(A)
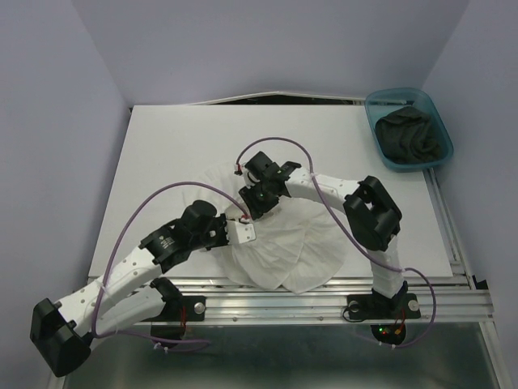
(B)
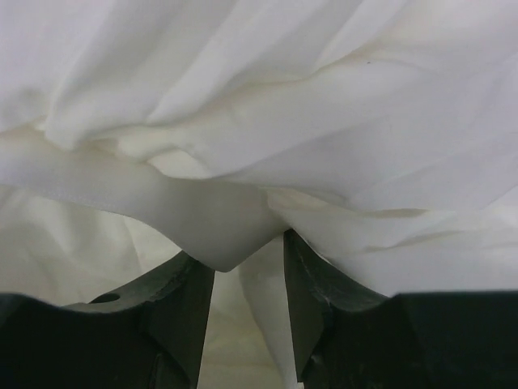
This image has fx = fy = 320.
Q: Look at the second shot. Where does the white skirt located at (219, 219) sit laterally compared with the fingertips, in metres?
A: 0.013 m to the left.
